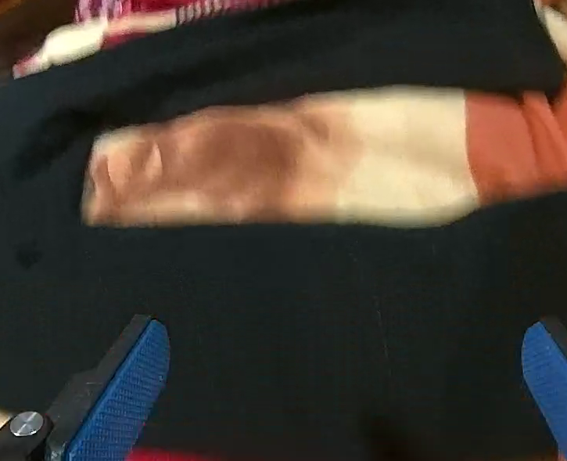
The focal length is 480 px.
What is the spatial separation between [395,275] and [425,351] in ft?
0.109

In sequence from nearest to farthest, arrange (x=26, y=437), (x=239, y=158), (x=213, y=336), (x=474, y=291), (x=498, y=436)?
(x=26, y=437)
(x=498, y=436)
(x=474, y=291)
(x=213, y=336)
(x=239, y=158)

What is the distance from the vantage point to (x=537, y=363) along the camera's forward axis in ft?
0.324

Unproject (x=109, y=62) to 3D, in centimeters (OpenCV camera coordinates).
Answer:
(-13.5, -12.4, 33.4)

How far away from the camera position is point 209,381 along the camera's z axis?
0.187 m

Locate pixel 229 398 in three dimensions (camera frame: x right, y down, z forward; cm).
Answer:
(-2.2, 6.5, 17.9)

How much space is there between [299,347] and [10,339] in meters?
0.172

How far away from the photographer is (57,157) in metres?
0.291

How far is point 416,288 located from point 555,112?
0.457 feet

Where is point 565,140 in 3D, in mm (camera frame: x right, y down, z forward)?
(138, -43, 204)

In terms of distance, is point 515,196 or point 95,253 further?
point 95,253

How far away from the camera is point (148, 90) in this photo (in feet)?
0.968

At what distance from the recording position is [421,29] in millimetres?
278

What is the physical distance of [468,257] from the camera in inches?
6.63

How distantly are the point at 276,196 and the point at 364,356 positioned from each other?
4.03 inches

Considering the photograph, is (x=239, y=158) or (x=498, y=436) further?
(x=239, y=158)

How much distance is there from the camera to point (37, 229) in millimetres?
270

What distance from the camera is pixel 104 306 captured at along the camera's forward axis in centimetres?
22.5

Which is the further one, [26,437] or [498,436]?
[498,436]

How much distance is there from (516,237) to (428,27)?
0.176 m

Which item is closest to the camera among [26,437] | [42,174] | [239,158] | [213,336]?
[26,437]

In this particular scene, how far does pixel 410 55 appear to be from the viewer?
268 millimetres

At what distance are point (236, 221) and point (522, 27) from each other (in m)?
0.207
